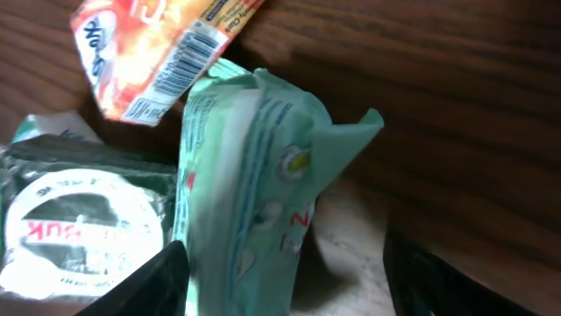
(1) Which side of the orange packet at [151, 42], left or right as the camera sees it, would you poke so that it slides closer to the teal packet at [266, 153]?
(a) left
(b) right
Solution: a
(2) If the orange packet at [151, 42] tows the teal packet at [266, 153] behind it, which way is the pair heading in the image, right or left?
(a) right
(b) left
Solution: b
